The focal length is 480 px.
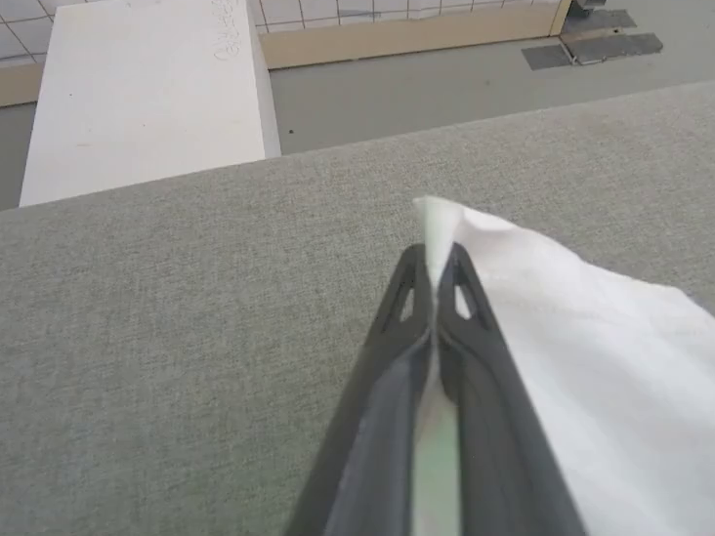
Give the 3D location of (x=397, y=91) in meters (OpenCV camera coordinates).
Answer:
(0.058, -0.268, 0.694)

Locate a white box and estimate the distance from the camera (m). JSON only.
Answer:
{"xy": [147, 88], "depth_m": 0.516}

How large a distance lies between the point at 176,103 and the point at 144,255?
14.80 inches

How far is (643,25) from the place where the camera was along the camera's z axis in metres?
0.750

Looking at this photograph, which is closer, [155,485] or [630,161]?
[155,485]

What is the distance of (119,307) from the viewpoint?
0.176 m

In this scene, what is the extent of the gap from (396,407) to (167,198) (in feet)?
0.548

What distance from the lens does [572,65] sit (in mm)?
707

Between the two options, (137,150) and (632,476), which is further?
(137,150)

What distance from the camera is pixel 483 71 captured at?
27.78 inches

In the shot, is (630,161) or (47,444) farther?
(630,161)

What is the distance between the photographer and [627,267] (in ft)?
0.545

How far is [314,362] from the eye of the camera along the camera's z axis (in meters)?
0.159

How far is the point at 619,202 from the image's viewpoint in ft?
0.596

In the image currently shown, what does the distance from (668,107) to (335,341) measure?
203 mm

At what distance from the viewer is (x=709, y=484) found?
12.4cm

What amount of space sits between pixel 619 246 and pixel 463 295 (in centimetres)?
11.2

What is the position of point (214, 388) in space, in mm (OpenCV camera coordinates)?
(-44, 37, 158)
